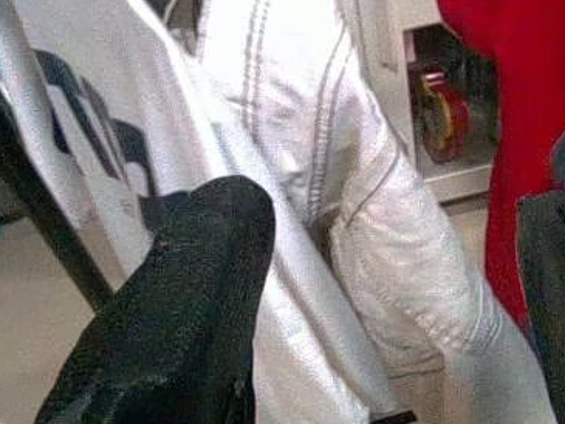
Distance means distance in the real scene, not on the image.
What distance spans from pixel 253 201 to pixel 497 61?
1.605ft

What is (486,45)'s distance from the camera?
0.525 m

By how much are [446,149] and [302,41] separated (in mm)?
876

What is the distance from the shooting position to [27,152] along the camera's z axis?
0.472 metres

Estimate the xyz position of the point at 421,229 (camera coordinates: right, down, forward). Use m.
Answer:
(0.086, 0.011, 0.381)

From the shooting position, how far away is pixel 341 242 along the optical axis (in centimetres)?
38.9

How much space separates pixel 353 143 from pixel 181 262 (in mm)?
284

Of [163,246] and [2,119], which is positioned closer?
[163,246]

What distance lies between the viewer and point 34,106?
1.465 feet

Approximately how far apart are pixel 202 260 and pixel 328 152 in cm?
27.7

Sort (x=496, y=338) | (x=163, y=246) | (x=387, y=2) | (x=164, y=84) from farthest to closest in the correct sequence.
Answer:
(x=387, y=2) → (x=496, y=338) → (x=164, y=84) → (x=163, y=246)

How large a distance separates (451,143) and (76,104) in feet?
2.796

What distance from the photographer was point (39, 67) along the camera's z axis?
1.359 feet

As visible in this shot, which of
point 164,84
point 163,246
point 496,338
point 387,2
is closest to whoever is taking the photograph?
point 163,246

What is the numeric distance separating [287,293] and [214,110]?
0.351ft

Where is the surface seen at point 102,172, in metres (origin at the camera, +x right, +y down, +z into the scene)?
(-0.115, -0.026, 0.422)

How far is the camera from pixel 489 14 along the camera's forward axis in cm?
51.0

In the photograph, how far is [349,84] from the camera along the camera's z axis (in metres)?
0.331

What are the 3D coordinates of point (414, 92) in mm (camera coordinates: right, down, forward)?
(238, -216, 1109)

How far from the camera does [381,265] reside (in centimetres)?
38.7

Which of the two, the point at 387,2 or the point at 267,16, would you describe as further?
the point at 387,2

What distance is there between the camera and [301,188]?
352 mm
